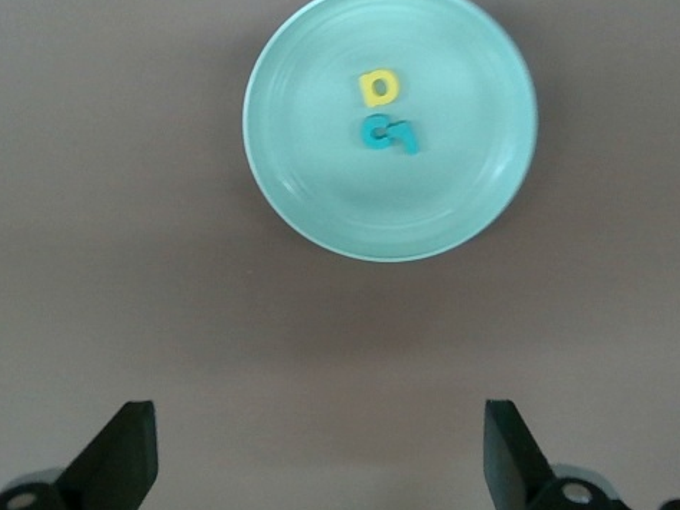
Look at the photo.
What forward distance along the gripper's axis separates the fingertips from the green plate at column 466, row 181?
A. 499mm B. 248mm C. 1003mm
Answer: B
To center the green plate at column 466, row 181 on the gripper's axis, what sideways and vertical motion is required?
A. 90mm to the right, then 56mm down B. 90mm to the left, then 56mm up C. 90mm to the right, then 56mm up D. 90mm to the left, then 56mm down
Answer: C
